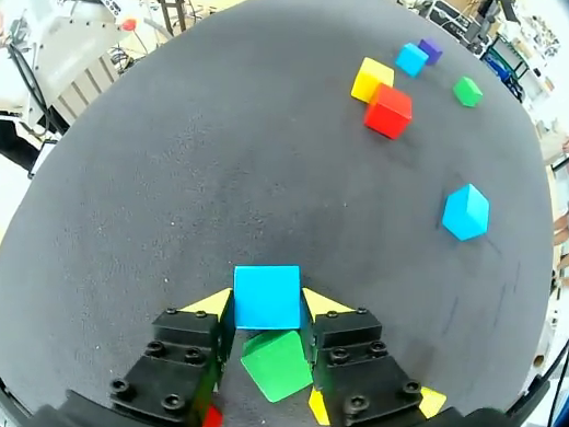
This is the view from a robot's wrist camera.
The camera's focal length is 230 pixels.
How far apart are the green cube at pixel (277, 365) and the held blue cube at pixel (266, 298) in real space, point to point?
=> 0.032 m
How far apart are the surface at (125, 301) and the surface at (235, 94) in real space, point to point?
=> 0.173 m
How far apart are the surface at (410, 255) and the surface at (282, 345) in real space, point to point?
=> 0.107 m
How far apart are the surface at (312, 69) and the surface at (277, 326) in real space, point to point?
=> 0.211 m
Give me the depth of the held blue cube at pixel (266, 298).
=> 0.097 m
Find the distance between the green cube at pixel (277, 365) and the camera.
=> 0.088 m
What is the depth value of the surface at (235, 94)?
=> 0.168 m
What depth would a depth sensor at the camera report for the surface at (312, 69)?
=> 0.188 m
